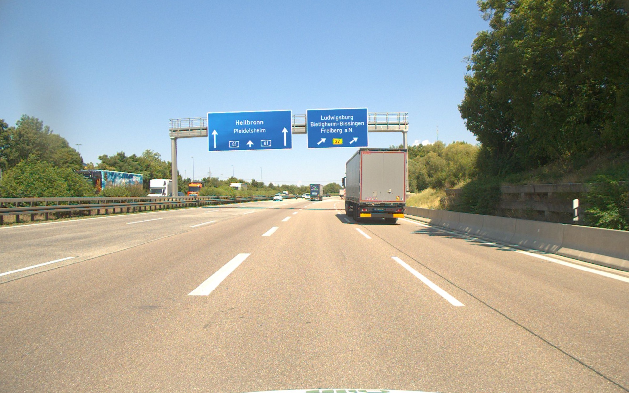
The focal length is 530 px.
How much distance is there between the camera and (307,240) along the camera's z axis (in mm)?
18109

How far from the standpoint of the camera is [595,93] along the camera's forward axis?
70.4ft

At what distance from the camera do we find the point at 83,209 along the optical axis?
31178mm

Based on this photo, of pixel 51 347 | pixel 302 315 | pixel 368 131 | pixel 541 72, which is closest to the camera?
pixel 51 347

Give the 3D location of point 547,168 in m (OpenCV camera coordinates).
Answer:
(8.94, -0.91, 20.74)

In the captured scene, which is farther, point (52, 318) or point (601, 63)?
point (601, 63)

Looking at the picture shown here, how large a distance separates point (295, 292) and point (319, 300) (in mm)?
693

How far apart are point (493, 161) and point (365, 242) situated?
1157 cm

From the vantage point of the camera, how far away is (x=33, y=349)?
5.24 m

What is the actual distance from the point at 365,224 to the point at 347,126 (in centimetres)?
2944

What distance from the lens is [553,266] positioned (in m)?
12.1

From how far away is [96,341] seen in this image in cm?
551

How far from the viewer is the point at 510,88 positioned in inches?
878

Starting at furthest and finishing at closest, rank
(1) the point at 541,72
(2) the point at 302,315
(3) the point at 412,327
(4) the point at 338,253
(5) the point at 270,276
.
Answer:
(1) the point at 541,72, (4) the point at 338,253, (5) the point at 270,276, (2) the point at 302,315, (3) the point at 412,327

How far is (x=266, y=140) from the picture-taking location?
56468mm

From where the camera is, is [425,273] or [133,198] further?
[133,198]

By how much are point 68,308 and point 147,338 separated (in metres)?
2.03

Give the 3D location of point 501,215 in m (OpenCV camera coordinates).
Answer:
(6.88, 0.82, 20.02)

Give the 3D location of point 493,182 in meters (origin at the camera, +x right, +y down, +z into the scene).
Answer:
(8.17, -0.50, 24.85)

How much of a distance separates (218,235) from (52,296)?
1189cm

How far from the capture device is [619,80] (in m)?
17.0

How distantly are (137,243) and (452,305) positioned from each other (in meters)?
11.5

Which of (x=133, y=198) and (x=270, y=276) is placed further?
(x=133, y=198)
